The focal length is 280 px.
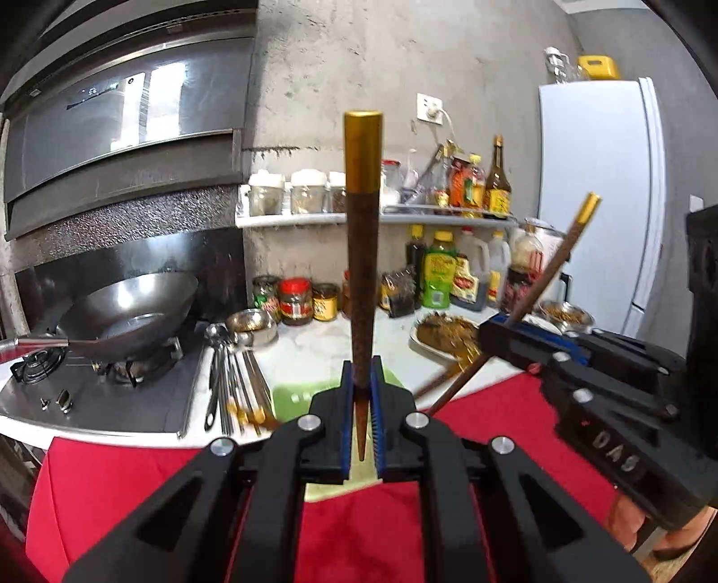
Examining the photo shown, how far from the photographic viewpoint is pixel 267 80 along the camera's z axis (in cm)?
50.3

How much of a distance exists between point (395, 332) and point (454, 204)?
1.281ft

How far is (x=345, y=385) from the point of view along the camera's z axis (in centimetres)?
10.1

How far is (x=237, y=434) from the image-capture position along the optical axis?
360 mm

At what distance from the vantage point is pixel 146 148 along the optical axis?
44.0cm

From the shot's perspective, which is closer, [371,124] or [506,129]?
[371,124]

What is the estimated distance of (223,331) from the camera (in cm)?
60.9

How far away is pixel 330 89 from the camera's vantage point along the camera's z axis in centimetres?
56.3

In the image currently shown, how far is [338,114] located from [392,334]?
0.592m

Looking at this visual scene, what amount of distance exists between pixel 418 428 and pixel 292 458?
37mm

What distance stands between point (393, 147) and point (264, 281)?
50.5cm

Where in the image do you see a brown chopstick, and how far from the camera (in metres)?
[362, 268], 0.066 metres

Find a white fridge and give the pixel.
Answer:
[601, 202]

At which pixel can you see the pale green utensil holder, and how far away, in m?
(292, 396), 0.293 m

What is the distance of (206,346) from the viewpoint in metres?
0.575

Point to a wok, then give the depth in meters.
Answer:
[130, 314], 0.510 meters

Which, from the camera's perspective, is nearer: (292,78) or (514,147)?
(292,78)

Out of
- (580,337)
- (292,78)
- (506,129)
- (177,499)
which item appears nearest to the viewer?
(177,499)

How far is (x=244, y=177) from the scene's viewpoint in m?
0.582

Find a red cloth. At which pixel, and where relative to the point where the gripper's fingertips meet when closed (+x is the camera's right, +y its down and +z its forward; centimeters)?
(368, 538), offset (1.2, 23.1, 9.6)

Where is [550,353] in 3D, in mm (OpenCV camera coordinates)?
(86, 23, 101)

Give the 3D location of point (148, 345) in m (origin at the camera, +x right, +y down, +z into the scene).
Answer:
(-0.377, 0.077, 0.390)
